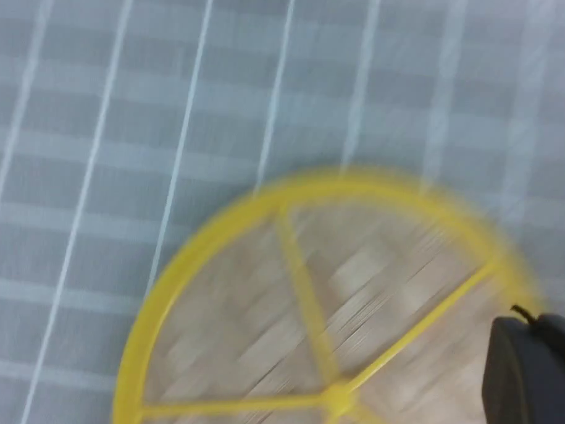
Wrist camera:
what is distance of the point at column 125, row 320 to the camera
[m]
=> Roughly 0.307 m
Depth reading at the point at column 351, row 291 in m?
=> Roughly 0.278 m
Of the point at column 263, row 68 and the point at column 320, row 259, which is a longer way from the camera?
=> The point at column 263, row 68
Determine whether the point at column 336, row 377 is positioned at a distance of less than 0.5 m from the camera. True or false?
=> True
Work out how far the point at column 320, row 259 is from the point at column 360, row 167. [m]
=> Roughly 0.066 m
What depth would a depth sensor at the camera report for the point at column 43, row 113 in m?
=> Roughly 0.334 m
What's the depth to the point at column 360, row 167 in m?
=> Roughly 0.319 m
